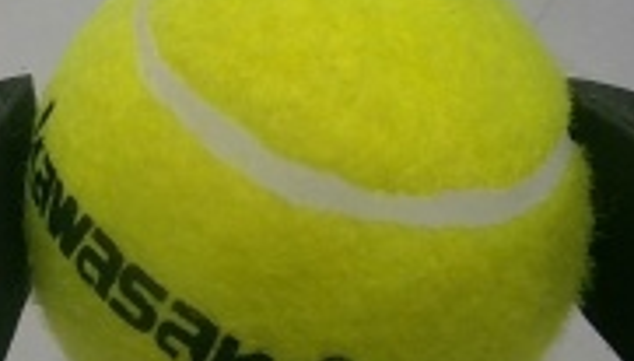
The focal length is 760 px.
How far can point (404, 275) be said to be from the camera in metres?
0.08

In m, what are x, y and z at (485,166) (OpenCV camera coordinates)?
(0.018, -0.001, 0.086)

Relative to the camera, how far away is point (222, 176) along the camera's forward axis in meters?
0.08

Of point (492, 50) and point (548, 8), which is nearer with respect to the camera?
point (492, 50)

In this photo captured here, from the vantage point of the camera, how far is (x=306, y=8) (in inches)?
3.44

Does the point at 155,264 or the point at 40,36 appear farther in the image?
the point at 40,36

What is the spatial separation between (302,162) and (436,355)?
0.03 metres

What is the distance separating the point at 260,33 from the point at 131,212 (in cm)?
2.4

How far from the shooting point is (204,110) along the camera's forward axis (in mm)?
81

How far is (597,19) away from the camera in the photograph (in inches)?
8.70

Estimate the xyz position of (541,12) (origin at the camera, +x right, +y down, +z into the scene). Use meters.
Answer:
(0.061, -0.046, 0.217)

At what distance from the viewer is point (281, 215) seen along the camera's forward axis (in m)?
0.08

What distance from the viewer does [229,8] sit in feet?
0.29

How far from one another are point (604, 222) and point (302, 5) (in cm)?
4.8

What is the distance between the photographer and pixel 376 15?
3.51 inches

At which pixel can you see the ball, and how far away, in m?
(309, 198), 0.078 m

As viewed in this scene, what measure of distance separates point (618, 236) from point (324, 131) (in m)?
0.04

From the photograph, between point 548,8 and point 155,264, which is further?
point 548,8
